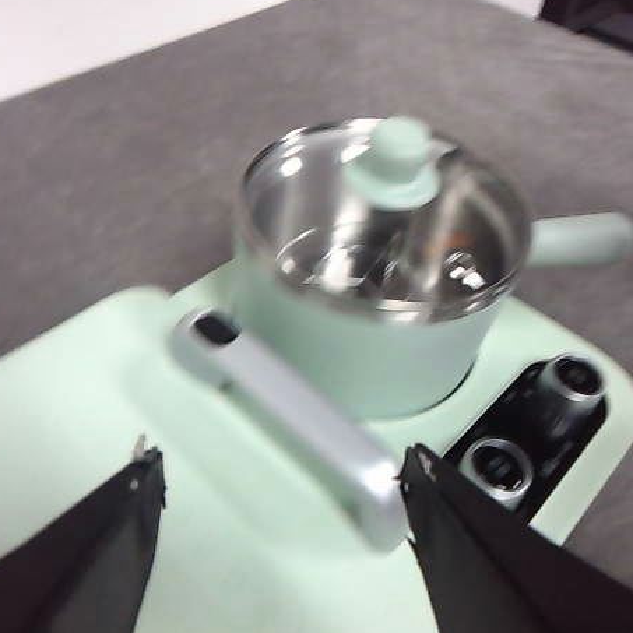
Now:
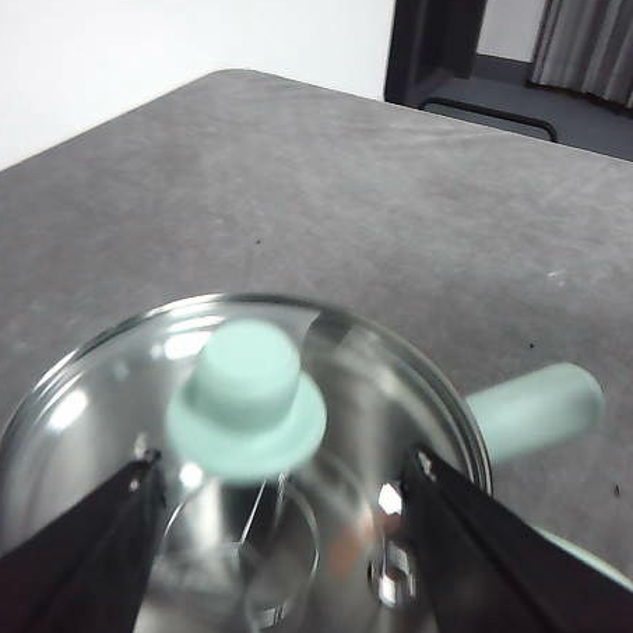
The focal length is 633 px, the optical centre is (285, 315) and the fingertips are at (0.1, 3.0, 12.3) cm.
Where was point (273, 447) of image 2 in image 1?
[404, 194]
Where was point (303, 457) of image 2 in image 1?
[418, 206]
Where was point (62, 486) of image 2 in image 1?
[279, 210]
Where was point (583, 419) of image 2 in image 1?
[613, 254]
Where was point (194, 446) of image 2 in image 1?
[363, 187]
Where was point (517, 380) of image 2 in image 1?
[574, 217]
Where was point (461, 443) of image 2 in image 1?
[519, 233]
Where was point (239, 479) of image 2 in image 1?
[383, 207]
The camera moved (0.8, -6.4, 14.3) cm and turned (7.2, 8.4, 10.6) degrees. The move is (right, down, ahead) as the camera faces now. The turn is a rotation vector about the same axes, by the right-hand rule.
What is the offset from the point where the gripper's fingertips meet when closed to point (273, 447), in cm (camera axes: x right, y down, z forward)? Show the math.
Match in image 1: (404, 194)
Lens distortion: small
Without the rotation = (404, 194) rotated by (-7.2, -8.4, -10.6) degrees = (293, 265)
Parallax in y = 265 − 447 = -182 px
Pixels from centre = 265 − 315 = -50 px
Depth = (focal length × move down − pixels from centre × move ahead) / parallax = (633 × (-6.4) − (-50) × 14.3) / (-182) = (-4051.2 − (-715)) / (-182) = -3336.2 / (-182) = 18.3 cm
Right of the camera = (x − centre x) × depth / focal length = (273 − 285) × 18.3 / 633 = -0.3 cm
Down from the camera = (y − centre y) × depth / focal length = (447 − 315) × 18.3 / 633 = 3.8 cm
From the fingertips = (right, down, depth) − fingertips = (-0.3, 3.8, 18.3) − (0.1, 3.0, 12.3) = (-0.4, 0.8, 6.0) cm
Between the fingers? no
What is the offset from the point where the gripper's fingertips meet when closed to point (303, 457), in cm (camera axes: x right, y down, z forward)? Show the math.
Match in image 1: (418, 206)
Lens distortion: small
Without the rotation = (418, 206) rotated by (-7.2, -8.4, -10.6) degrees = (308, 274)
Parallax in y = 274 − 457 = -183 px
Pixels from centre = 274 − 315 = -41 px
Depth = (focal length × move down − pixels from centre × move ahead) / parallax = (633 × (-6.4) − (-41) × 14.3) / (-183) = (-4051.2 − (-586.3)) / (-183) = -3464.9 / (-183) = 18.9 cm
Right of the camera = (x − centre x) × depth / focal length = (303 − 285) × 18.9 / 633 = 0.5 cm
Down from the camera = (y − centre y) × depth / focal length = (457 − 315) × 18.9 / 633 = 4.2 cm
From the fingertips = (right, down, depth) − fingertips = (0.5, 4.2, 18.9) − (0.1, 3.0, 12.3) = (0.4, 1.2, 6.6) cm
Between the fingers? no
